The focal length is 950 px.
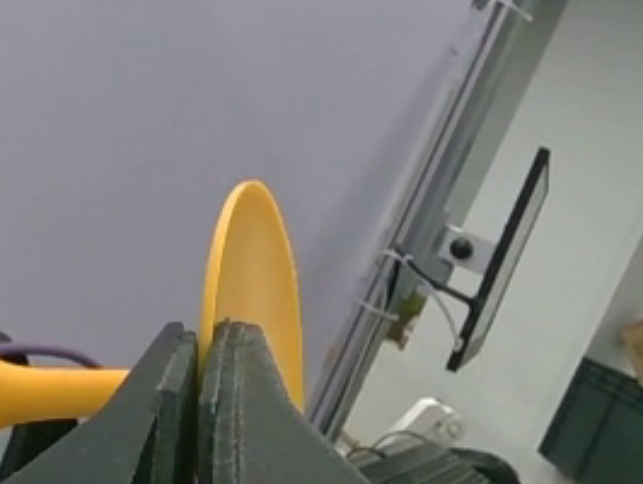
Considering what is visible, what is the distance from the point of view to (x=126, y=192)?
0.855m

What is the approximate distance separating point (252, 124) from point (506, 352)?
2654 millimetres

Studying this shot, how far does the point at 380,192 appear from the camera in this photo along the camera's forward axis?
0.965 meters

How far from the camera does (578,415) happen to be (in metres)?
2.984

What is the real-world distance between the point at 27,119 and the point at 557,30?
3.319 metres

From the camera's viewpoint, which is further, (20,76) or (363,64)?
(363,64)

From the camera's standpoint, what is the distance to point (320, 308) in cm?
97.2

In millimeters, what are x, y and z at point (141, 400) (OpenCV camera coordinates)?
(-20, 18, 106)

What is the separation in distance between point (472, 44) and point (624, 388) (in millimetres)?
2153

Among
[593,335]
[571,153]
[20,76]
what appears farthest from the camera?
[571,153]

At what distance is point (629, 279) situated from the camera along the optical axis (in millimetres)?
3137

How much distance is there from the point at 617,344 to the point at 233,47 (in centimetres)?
259.7

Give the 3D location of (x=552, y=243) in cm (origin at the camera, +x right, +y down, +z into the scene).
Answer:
(80.6, 0.3, 340.1)

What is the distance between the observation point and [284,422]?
10.0 centimetres

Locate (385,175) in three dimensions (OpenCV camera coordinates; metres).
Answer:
(0.063, -0.067, 0.961)

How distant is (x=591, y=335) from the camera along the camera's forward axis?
10.244 feet

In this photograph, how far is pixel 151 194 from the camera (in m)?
0.864

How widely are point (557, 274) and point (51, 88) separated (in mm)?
2750

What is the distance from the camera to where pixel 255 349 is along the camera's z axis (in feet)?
0.420

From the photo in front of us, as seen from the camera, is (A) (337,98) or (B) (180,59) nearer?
(B) (180,59)

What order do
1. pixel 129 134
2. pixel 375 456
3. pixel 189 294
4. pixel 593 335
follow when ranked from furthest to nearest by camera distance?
pixel 593 335
pixel 375 456
pixel 189 294
pixel 129 134

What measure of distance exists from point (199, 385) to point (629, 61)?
11.619 ft

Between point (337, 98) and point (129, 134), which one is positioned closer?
point (129, 134)
